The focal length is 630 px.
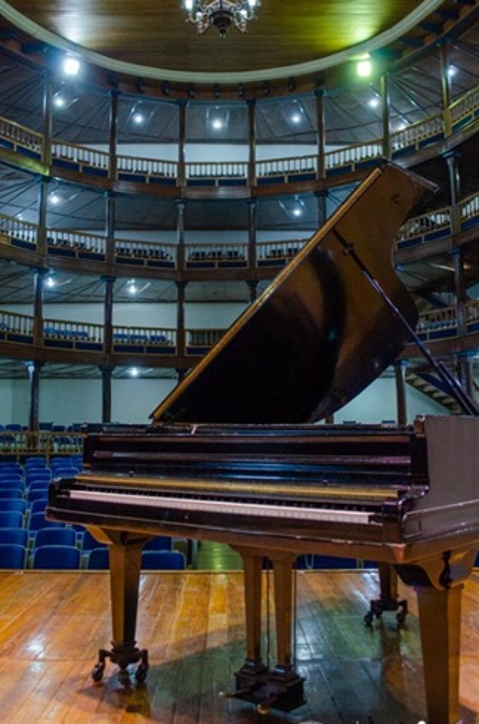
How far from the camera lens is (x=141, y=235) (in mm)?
21547

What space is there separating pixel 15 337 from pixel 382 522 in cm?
1504

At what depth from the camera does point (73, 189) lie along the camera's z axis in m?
19.2

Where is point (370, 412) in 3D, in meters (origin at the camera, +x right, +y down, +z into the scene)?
(4.20, 1.62, 20.34)

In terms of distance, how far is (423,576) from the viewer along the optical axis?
2.18m

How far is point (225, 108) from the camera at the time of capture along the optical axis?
2026 cm

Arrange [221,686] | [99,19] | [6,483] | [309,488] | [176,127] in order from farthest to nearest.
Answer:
[176,127] → [99,19] → [6,483] → [221,686] → [309,488]

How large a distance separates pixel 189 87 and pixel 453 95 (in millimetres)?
7765

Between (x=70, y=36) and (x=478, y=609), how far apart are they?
17.3 meters

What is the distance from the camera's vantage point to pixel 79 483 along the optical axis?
9.91 ft

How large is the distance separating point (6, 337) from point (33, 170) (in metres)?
4.45

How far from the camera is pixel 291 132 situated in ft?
69.7

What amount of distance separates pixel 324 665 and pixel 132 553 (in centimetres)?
109

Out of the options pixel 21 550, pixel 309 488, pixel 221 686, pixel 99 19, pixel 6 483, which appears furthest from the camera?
pixel 99 19

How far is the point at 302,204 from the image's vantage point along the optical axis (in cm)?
2002

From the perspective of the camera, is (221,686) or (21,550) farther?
(21,550)

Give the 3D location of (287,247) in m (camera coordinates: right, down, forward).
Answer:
(1.48, -3.54, 19.27)

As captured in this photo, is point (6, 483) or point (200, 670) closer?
point (200, 670)

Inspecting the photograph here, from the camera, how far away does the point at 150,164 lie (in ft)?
68.3

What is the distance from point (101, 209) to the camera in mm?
20369

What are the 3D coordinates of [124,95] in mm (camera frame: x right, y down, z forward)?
(-3390, -7897, 18237)

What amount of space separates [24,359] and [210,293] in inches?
278

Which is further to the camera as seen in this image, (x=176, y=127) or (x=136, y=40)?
(x=176, y=127)
